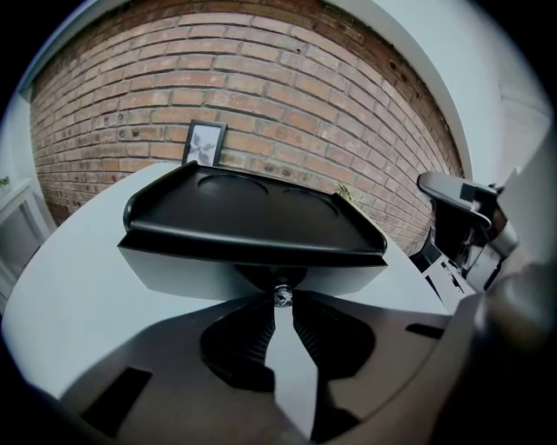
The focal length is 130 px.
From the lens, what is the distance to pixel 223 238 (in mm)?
84

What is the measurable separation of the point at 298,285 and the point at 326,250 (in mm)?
41

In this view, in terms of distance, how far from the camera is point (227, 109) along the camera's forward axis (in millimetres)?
289

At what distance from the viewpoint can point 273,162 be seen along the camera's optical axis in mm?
407

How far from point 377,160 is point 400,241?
80.4cm

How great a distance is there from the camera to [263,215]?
118 mm

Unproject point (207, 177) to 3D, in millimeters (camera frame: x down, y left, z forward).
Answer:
(-55, 87, 140)

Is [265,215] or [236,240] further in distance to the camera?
[265,215]

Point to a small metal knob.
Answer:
[279, 295]

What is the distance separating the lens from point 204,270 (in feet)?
0.32

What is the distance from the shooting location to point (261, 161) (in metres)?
0.40

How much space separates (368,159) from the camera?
1.426 ft

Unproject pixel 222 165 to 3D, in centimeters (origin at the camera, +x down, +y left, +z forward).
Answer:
(-18.9, 18.9, 38.3)

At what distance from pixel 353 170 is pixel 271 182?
0.44 m

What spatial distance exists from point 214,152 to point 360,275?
0.43 metres

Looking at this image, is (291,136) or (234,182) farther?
(291,136)

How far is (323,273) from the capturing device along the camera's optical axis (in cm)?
11.1

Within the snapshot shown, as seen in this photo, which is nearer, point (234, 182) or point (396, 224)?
point (234, 182)
